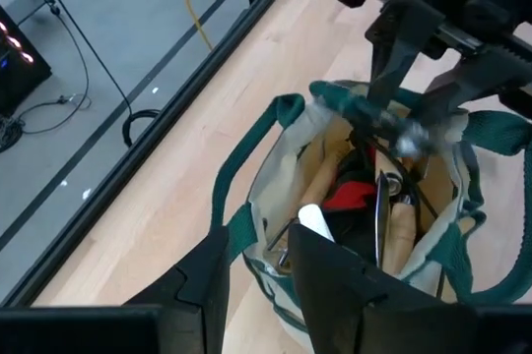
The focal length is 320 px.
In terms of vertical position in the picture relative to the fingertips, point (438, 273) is further down.
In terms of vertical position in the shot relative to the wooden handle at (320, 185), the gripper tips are further down.
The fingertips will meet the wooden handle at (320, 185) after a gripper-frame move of 5.8 centimetres right, 2.7 centimetres down and 11.9 centimetres forward.
